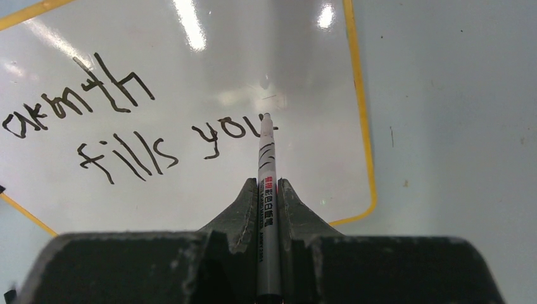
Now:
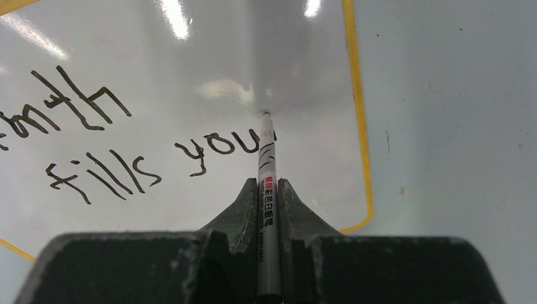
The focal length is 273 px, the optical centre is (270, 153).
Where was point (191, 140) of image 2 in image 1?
[206, 123]
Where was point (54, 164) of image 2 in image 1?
[85, 144]
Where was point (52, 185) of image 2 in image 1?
[81, 165]
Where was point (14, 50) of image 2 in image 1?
[61, 39]
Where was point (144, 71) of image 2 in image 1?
[167, 58]
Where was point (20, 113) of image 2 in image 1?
[60, 95]
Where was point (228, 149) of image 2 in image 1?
[240, 133]
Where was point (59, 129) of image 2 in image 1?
[91, 111]
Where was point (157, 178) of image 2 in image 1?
[175, 160]
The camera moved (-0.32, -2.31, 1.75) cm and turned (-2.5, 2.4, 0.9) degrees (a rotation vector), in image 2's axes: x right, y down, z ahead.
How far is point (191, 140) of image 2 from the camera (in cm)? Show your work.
In image 1: (206, 123)
Lens distortion: small
Corrected for the turn = (206, 123) rotated by (2.5, -2.4, -0.9) degrees = (193, 112)
Parallax in y = 112 - 140 = -28 px
Pixels from centre = 112 - 153 = -41 px
Depth = (focal length × move down - pixels from centre × move ahead) / parallax = (273 × (-2.31) - (-41) × 1.75) / (-28) = (-630.63 - (-71.75)) / (-28) = -558.88 / (-28) = 20.0 cm
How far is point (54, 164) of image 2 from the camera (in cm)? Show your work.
In image 1: (85, 144)
Lens distortion: small
Corrected for the turn = (85, 144) rotated by (2.5, -2.4, -0.9) degrees = (67, 135)
Parallax in y = 135 - 164 = -29 px
Pixels from centre = 135 - 153 = -18 px
Depth = (focal length × move down - pixels from centre × move ahead) / parallax = (273 × (-2.31) - (-18) × 1.75) / (-29) = (-630.63 - (-31.5)) / (-29) = -599.13 / (-29) = 20.7 cm
